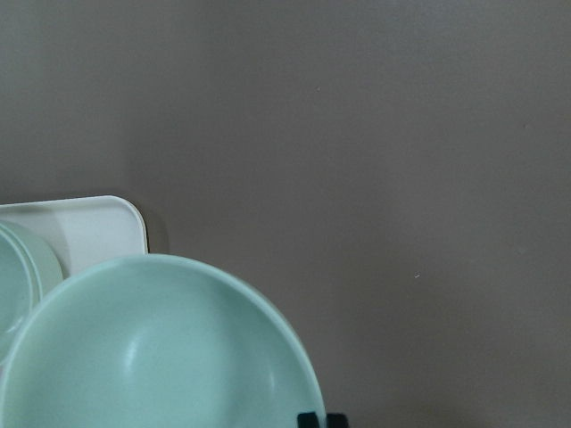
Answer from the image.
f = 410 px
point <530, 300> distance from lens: 31.1 centimeters.
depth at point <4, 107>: 41.1 centimeters.
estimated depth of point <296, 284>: 35.2 centimeters.
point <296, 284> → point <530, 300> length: 18.0 centimeters.
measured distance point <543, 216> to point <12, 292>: 47.2 centimeters.
